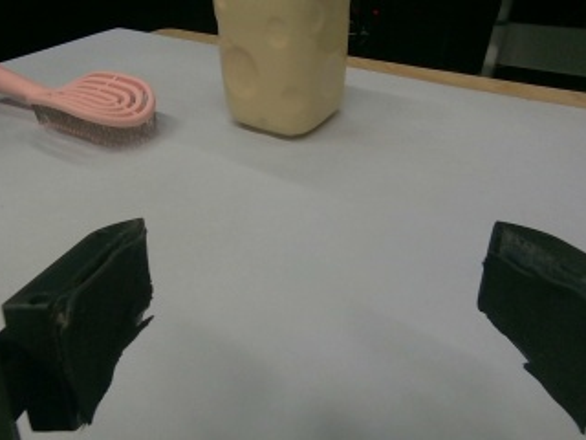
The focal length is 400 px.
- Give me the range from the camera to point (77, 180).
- 28.0 cm
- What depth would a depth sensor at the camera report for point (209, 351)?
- 17.2 cm
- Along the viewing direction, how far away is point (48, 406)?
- 6.2 cm
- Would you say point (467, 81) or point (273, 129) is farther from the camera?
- point (467, 81)
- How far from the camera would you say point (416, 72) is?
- 47.8 cm
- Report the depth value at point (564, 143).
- 30.1 cm
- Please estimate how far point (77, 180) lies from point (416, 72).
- 39.0 cm
